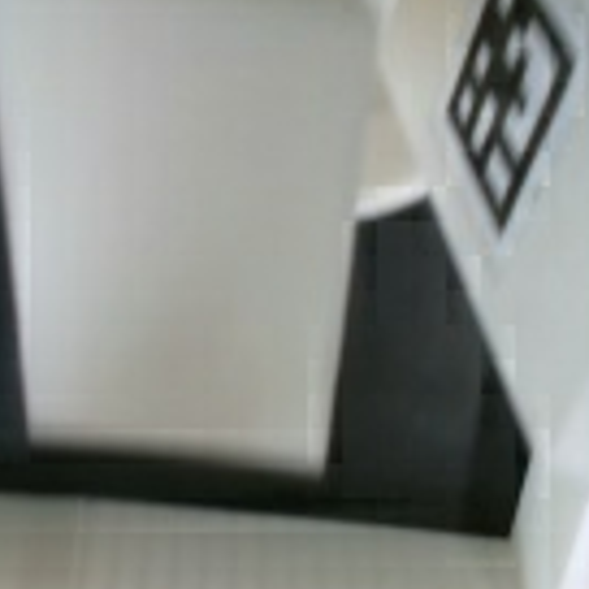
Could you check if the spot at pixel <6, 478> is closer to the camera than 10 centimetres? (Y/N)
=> N
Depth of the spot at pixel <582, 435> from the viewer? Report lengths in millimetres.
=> 98 millimetres
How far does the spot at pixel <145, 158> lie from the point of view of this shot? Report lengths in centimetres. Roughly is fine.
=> 6 centimetres
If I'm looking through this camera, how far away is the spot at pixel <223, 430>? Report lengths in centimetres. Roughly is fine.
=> 8 centimetres
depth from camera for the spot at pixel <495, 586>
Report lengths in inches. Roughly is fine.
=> 9 inches
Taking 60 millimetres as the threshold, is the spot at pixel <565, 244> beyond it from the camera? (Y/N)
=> Y
